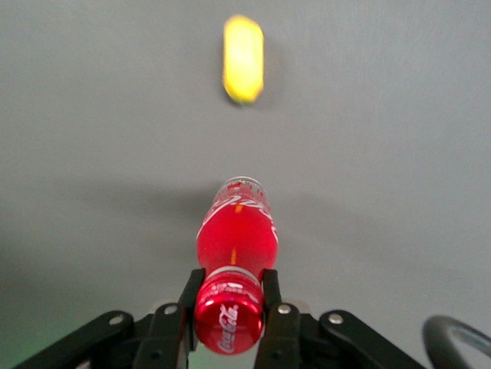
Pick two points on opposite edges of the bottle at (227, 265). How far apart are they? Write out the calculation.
Real span ≈ 3.8 cm
Edge pixels: (200, 265), (272, 266)
Span in the image = √((272 - 200)² + (266 - 265)²) = 72 px
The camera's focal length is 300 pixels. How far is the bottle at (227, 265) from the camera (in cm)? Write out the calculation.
Depth = focal length × real span / span in the image = 300 × 3.8 / 72 = 15.8 cm
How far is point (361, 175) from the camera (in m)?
0.372
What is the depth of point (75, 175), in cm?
38.3
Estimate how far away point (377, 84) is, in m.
0.343
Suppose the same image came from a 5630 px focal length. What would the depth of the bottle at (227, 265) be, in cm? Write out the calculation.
Depth = focal length × real span / span in the image = 5630 × 3.8 / 72 = 297.1 cm
